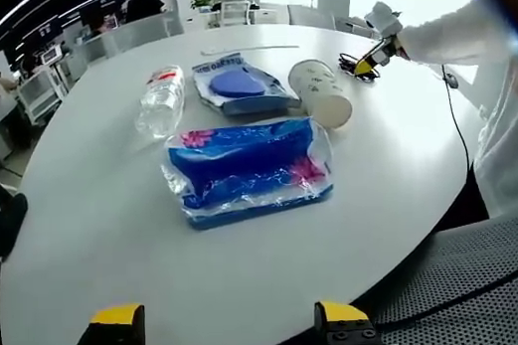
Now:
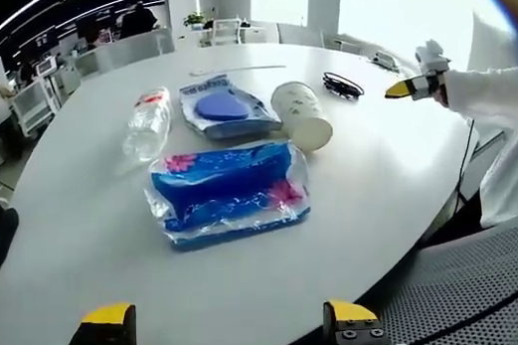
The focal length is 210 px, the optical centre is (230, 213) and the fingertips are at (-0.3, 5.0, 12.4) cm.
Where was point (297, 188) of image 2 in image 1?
[319, 165]
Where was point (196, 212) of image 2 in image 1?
[216, 188]
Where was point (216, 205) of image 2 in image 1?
[236, 181]
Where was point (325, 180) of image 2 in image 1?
[347, 158]
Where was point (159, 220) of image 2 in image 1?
[177, 196]
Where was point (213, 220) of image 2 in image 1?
[233, 196]
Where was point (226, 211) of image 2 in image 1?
[247, 187]
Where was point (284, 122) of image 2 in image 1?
[303, 100]
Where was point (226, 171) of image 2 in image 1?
[246, 146]
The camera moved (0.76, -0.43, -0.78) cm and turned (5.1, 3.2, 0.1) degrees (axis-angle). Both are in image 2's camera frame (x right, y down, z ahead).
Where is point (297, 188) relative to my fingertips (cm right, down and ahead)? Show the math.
Match in image 1: (319, 165)
Lens distortion: small
Without the rotation = (319, 165) rotated by (-5.1, -3.2, -0.1) degrees = (304, 185)
Shift in x = 304 - 297 = 7 px, too small to triangulate
Depth: about 19.0 cm
Right of the camera: about 6.3 cm
Down from the camera: about -2.3 cm
From the fingertips = (right, down, depth) - fingertips = (6.3, -2.3, 19.0) - (-0.3, 5.0, 12.4) = (6.6, -7.3, 6.6) cm
Between the fingers? no
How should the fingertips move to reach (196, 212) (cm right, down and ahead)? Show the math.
Match in image 1: (216, 188)
Lens distortion: small
Without the rotation = (216, 188) rotated by (-5.1, -3.2, -0.1) degrees = (204, 207)
Shift in x = 204 - 196 = 8 px, too small to triangulate
Depth: about 17.5 cm
Right of the camera = (x - centre x) * depth / focal length = (196 - 230) * 17.5 / 210 = -2.8 cm
Down from the camera = (y - centre y) * depth / focal length = (212 - 213) * 17.5 / 210 = -0.1 cm
From the fingertips = (right, down, depth) - fingertips = (-2.8, -0.1, 17.5) - (-0.3, 5.0, 12.4) = (-2.5, -5.1, 5.1) cm
Between the fingers? no
